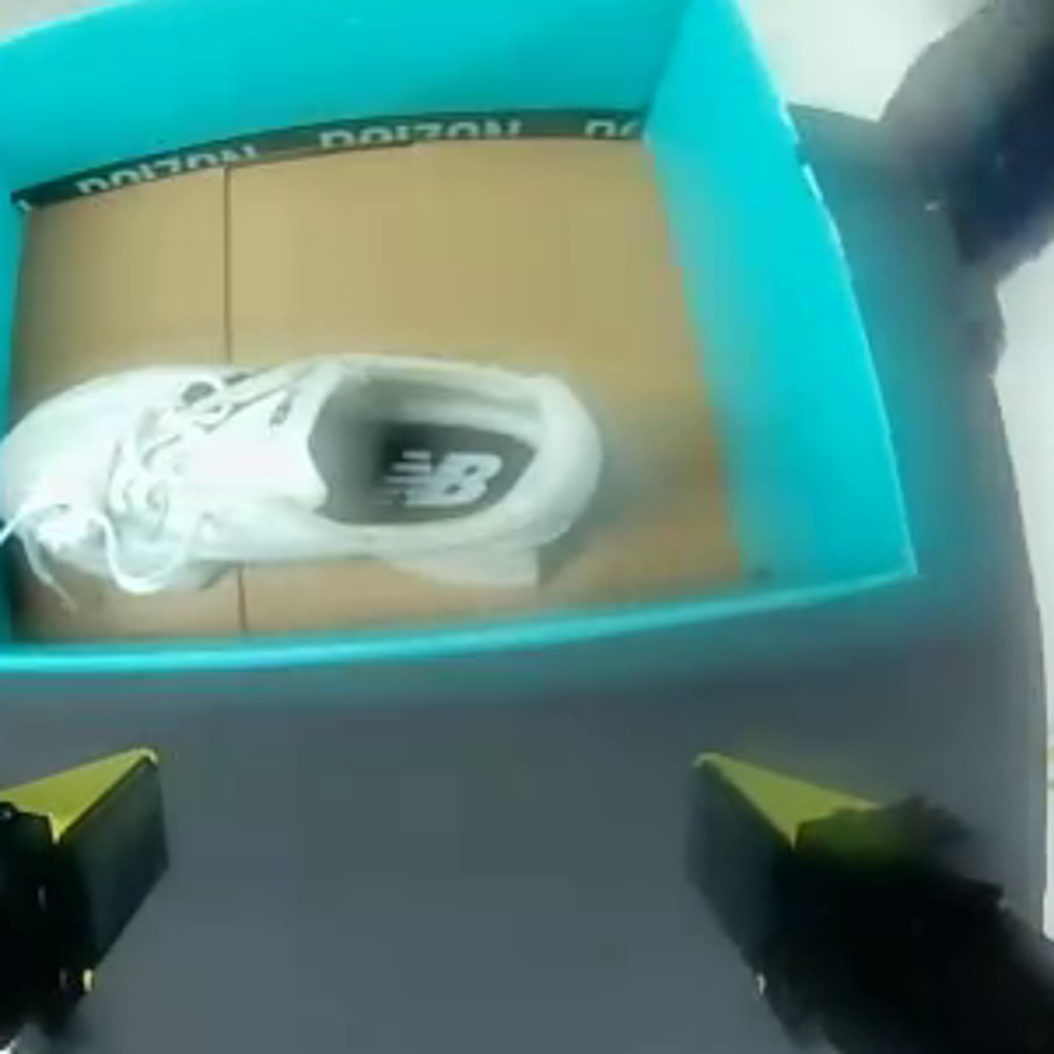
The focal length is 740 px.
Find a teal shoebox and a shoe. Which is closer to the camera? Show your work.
Teal shoebox: pixel (376, 50), depth ≈ 31.8 cm
Shoe: pixel (152, 481), depth ≈ 27.9 cm
Depths: 27.9 < 31.8
Closer to the camera: shoe
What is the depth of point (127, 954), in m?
0.337
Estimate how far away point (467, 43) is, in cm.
31.8
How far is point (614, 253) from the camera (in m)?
0.387
